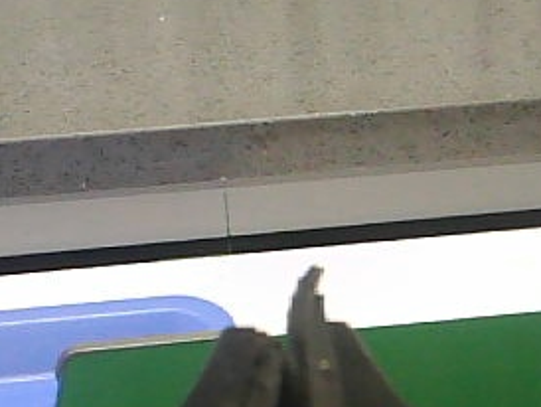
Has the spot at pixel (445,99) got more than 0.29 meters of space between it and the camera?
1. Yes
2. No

1.

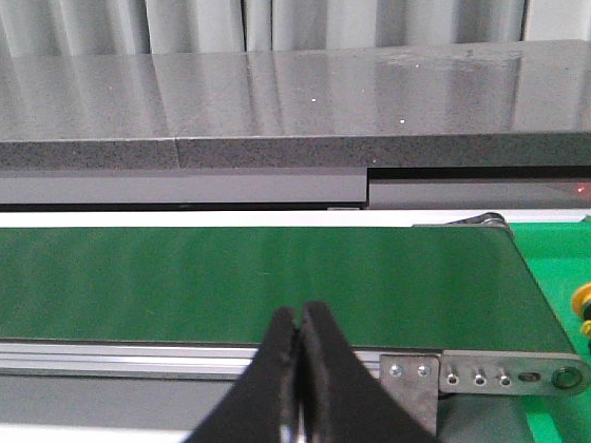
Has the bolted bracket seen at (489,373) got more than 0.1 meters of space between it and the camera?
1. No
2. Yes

2.

